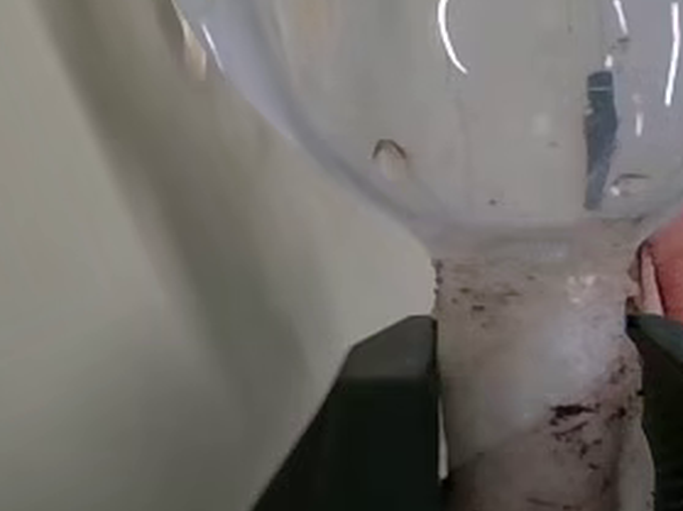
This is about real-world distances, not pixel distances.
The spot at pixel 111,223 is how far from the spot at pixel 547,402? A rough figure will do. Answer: 2 inches
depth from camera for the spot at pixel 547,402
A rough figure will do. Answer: 3 inches
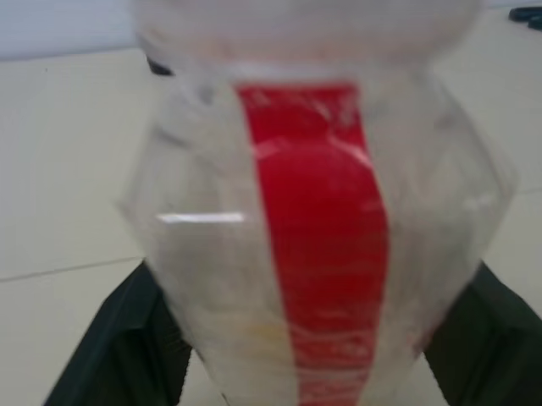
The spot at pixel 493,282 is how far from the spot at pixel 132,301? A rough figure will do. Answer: 3 inches
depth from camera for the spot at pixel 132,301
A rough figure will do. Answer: 3 inches
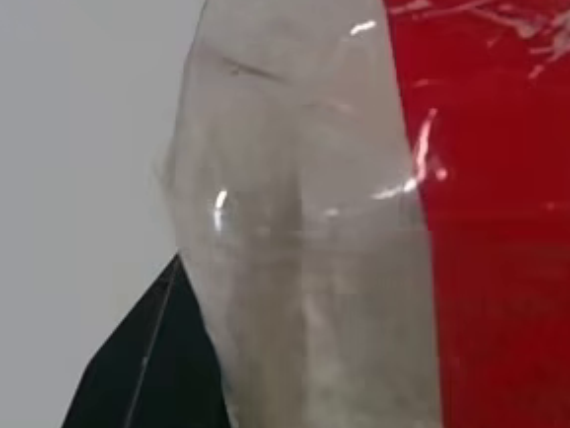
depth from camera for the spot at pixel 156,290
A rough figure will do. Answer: 3 inches
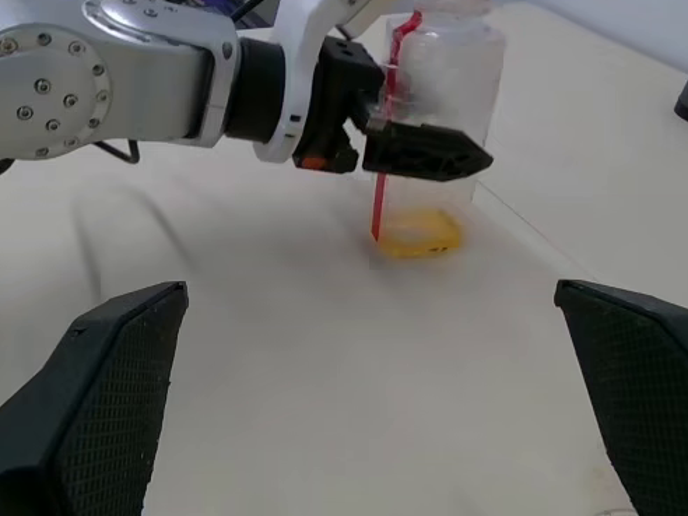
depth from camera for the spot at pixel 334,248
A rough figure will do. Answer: 13 inches
